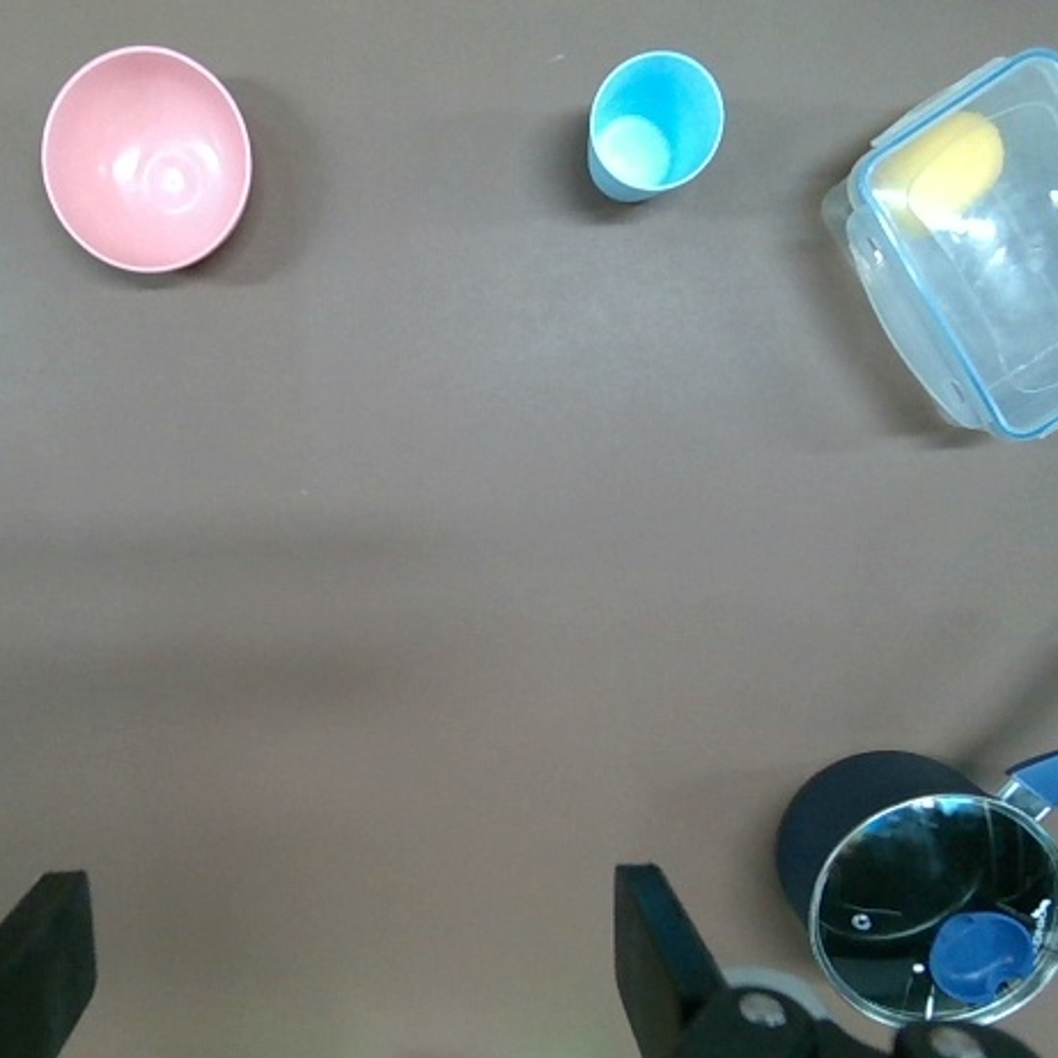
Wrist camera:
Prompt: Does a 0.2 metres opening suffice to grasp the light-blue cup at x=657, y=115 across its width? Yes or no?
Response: yes

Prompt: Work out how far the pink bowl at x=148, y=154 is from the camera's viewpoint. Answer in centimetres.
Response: 59.6 centimetres

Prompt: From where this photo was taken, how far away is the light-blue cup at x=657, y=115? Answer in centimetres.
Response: 57.1 centimetres

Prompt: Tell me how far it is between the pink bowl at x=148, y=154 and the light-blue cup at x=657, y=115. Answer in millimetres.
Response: 338 millimetres

